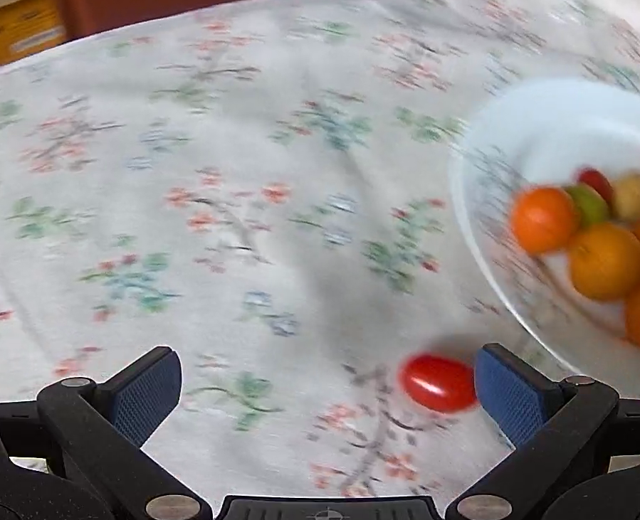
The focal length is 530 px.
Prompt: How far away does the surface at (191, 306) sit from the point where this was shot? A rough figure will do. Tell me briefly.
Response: Around 0.21m.

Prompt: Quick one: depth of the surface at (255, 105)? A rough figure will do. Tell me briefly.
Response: The camera is 0.27m from the surface at (255, 105).

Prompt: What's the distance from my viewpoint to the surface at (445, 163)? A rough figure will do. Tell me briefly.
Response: I'd say 0.26m.

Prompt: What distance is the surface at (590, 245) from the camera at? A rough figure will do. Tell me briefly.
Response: 0.20m from the camera.

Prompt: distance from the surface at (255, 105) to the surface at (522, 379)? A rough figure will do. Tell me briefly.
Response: Approximately 0.21m.

